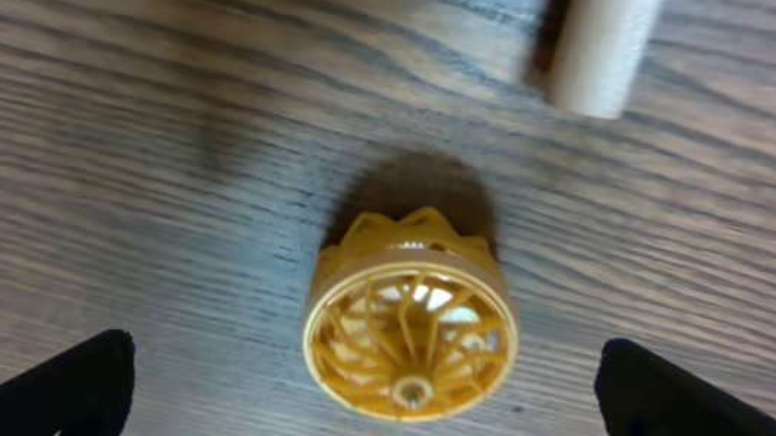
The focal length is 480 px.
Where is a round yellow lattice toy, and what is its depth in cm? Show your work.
Pixel: (412, 332)
Endpoints: (305, 314), (514, 314)
Size in pixels = 514 − 305 = 209 px
True size ≈ 4.7 cm
Distance = focal length × true size ÷ size in pixels = 480 × 4.7 ÷ 209 = 10.8 cm
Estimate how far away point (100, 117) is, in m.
0.114
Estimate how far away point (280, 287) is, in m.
0.135
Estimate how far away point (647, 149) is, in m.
0.114
